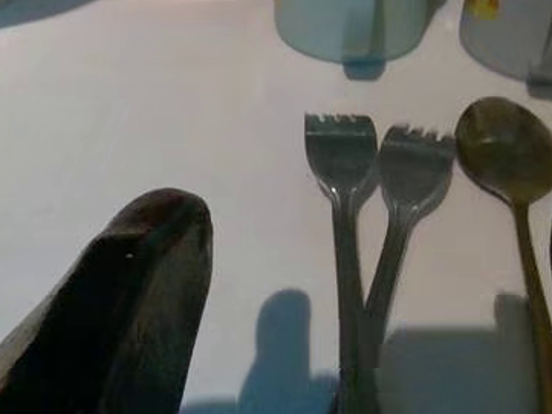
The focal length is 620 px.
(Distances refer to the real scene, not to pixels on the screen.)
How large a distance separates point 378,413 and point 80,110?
0.577ft

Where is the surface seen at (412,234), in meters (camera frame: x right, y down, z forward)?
(0.046, 0.009, 0.209)

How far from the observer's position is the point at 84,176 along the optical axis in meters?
0.237

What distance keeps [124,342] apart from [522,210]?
177mm

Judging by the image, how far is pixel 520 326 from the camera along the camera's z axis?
0.182 metres

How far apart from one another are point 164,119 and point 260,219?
71 millimetres

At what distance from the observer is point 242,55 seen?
294 mm

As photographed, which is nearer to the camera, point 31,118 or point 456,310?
point 456,310

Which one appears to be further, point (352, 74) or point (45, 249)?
point (352, 74)

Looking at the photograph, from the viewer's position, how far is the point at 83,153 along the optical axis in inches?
9.69

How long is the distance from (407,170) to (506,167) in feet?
0.125

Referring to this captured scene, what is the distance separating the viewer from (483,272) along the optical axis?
196 mm

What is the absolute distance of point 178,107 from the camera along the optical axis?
0.872 feet

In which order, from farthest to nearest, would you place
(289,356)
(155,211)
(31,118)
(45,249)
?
(31,118) → (45,249) → (289,356) → (155,211)

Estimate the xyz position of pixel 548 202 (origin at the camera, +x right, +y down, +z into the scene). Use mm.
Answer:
(97, -2, 215)

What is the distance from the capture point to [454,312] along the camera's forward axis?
18.7 centimetres

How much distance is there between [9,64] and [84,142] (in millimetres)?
74

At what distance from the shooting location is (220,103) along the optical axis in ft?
0.878

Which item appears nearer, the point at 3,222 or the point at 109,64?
the point at 3,222

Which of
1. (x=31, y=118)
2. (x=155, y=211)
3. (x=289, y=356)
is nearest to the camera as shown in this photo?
(x=155, y=211)

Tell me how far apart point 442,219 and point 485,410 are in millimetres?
70

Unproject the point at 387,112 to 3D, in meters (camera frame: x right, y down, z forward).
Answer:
(0.047, -0.040, 0.259)

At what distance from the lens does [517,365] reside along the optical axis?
17.3 cm
